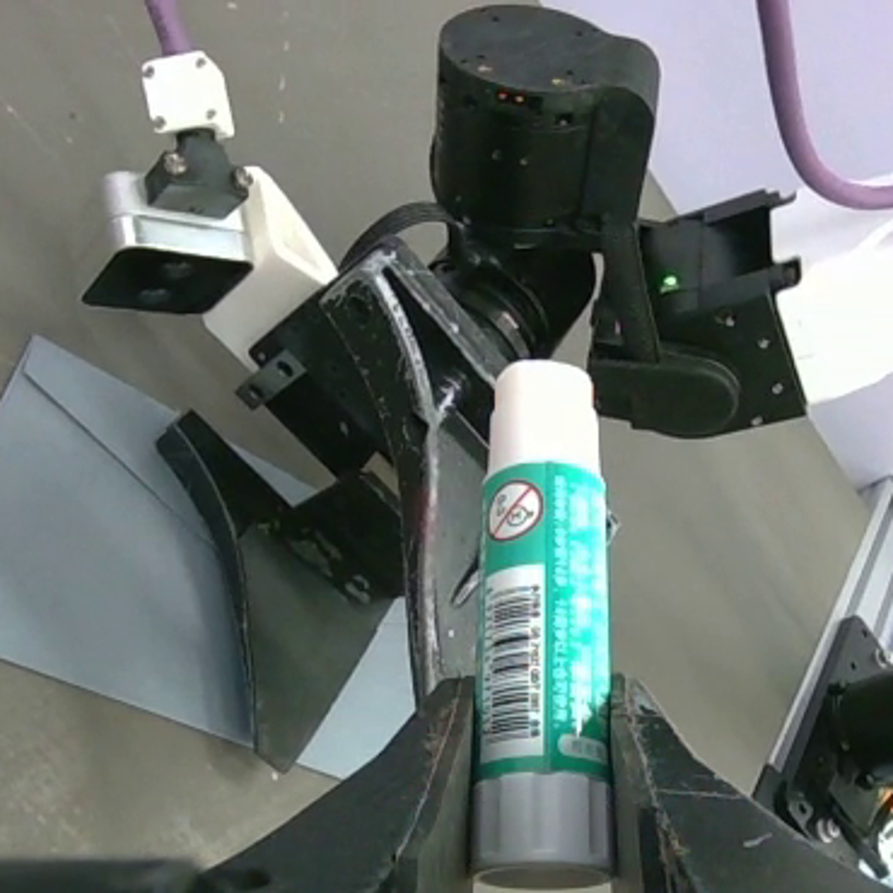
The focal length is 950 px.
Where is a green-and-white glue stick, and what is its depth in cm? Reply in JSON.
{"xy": [541, 833], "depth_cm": 11.6}
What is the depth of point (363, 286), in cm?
23.4
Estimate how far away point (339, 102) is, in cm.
47.8
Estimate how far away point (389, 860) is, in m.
0.080
